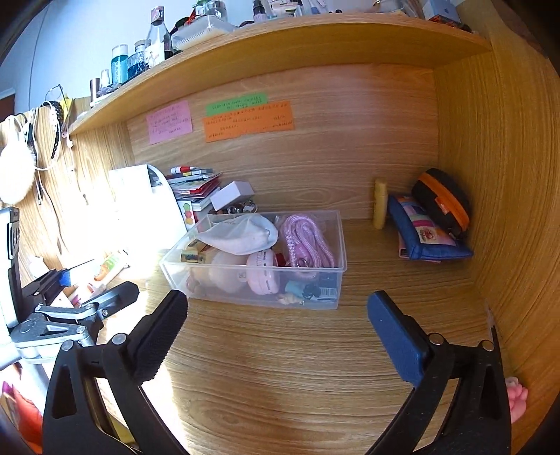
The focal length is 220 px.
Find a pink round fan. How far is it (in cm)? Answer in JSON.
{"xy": [263, 271], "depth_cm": 24.9}
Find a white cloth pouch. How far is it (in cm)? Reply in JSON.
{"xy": [242, 235], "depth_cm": 26.3}
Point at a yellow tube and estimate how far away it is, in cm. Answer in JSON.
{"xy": [380, 205], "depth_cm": 38.7}
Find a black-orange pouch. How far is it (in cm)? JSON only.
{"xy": [443, 203], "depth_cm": 25.9}
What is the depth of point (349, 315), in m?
0.251
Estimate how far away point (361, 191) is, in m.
0.437
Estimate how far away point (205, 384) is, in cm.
18.8
